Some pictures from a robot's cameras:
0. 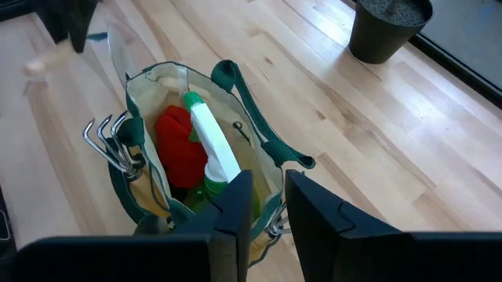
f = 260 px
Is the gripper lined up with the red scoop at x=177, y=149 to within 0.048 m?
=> no
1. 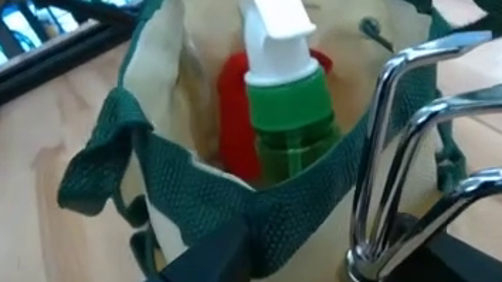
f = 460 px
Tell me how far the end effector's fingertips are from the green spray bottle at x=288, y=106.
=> 0.051 m
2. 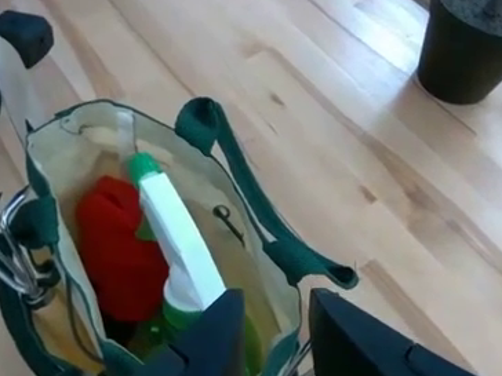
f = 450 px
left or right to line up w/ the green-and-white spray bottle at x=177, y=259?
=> left
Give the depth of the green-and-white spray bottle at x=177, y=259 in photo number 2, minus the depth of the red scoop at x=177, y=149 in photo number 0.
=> -0.072 m
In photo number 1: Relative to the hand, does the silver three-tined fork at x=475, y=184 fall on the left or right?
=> right
